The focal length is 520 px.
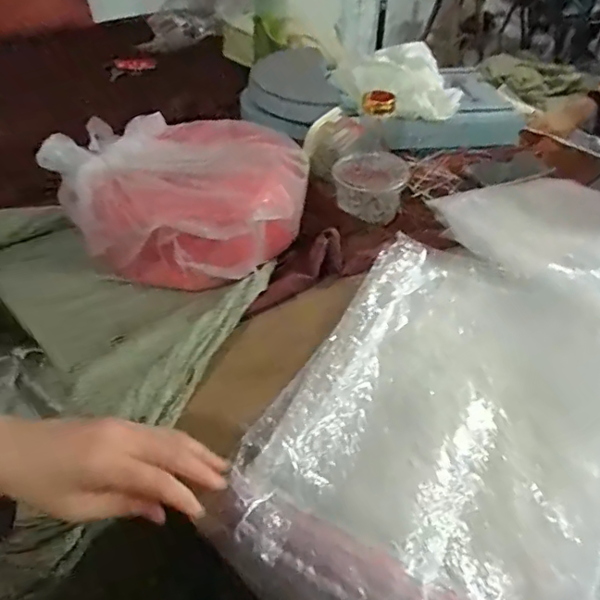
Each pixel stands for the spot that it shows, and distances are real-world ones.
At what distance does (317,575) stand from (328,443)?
112 millimetres

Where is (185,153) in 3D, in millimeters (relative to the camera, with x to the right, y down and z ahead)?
(-147, -189, 676)

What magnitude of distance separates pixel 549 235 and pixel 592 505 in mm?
406

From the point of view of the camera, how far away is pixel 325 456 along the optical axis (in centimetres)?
48.1

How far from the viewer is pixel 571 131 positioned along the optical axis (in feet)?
3.884

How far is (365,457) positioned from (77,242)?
0.501 metres

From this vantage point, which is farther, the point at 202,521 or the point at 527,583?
the point at 202,521

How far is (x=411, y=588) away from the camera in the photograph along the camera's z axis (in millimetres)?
416

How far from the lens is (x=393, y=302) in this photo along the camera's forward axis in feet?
1.978

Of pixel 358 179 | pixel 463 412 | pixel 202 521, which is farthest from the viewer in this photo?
pixel 358 179

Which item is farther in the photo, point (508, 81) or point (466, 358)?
point (508, 81)

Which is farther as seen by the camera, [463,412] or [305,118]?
[305,118]

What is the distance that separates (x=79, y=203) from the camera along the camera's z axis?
733 mm

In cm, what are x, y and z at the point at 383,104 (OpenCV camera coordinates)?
(13.2, -30.8, 82.7)

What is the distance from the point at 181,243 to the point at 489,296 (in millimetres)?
362

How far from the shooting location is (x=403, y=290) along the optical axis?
60.9 cm

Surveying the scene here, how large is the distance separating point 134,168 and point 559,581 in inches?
24.33

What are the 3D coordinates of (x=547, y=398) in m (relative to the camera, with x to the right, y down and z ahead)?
(0.250, 0.099, 0.530)

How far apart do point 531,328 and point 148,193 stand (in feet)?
1.514

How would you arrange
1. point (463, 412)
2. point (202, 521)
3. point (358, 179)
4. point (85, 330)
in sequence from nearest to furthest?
point (202, 521) < point (463, 412) < point (85, 330) < point (358, 179)

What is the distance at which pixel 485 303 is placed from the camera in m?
0.604

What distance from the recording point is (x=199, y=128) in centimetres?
76.4

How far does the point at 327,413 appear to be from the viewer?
509 millimetres
